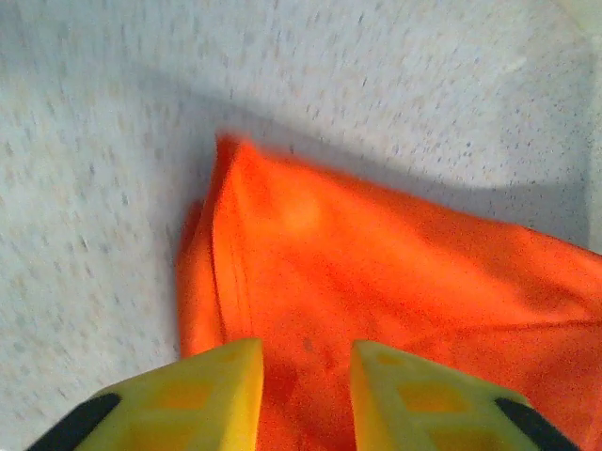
[INFO] the cloth at x=376, y=272 / the spot at x=354, y=303 distance: 2.7 cm.
[INFO] the cloth at x=376, y=272 observed depth: 24.8 cm.
[INFO] distance from camera to the spot at x=487, y=114: 31.7 cm.
[INFO] closer to camera (the spot at x=598, y=197 vs the spot at x=113, y=284): The spot at x=113, y=284.
